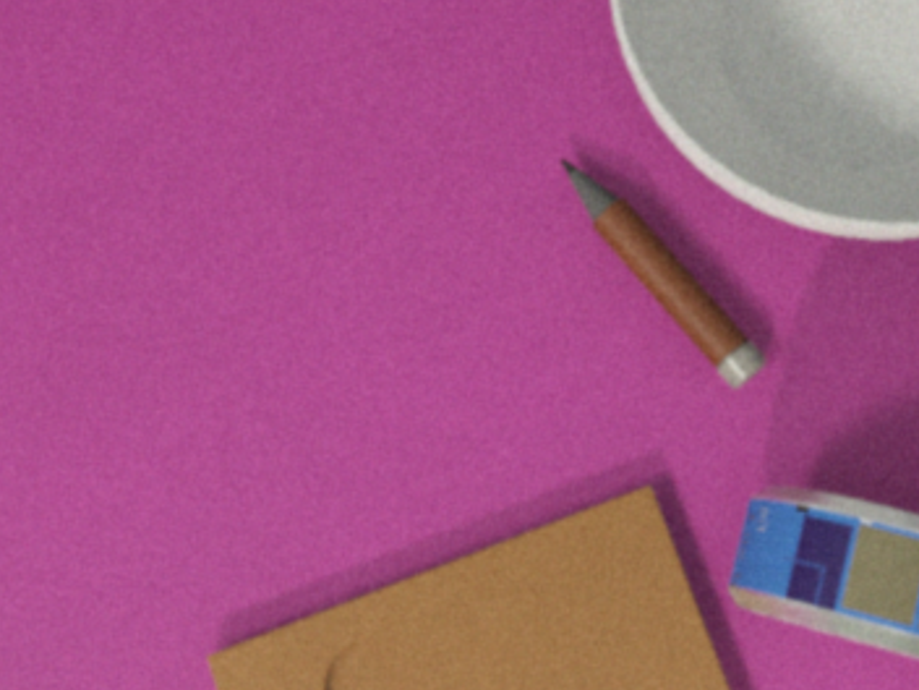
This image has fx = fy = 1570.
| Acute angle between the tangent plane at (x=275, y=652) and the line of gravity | 90 degrees |
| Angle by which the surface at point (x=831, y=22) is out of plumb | 90 degrees |
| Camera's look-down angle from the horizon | 79 degrees |
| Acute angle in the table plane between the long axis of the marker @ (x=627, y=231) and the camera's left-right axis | 51 degrees |
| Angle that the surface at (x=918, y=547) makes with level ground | 2 degrees |
